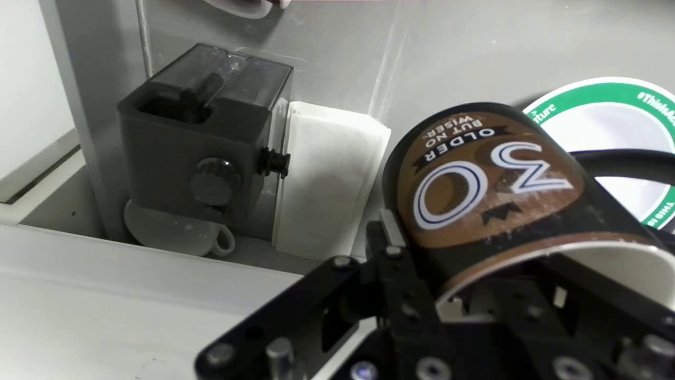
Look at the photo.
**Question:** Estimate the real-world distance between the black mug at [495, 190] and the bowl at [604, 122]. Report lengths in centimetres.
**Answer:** About 25.5cm, straight-line.

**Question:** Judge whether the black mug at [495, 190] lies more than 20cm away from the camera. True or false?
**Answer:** false

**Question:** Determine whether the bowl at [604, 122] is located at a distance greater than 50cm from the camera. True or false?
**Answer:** false

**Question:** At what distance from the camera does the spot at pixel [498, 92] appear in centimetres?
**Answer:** Roughly 32.6cm from the viewpoint.

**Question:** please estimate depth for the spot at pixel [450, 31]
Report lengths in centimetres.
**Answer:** I'd say 30.1cm.

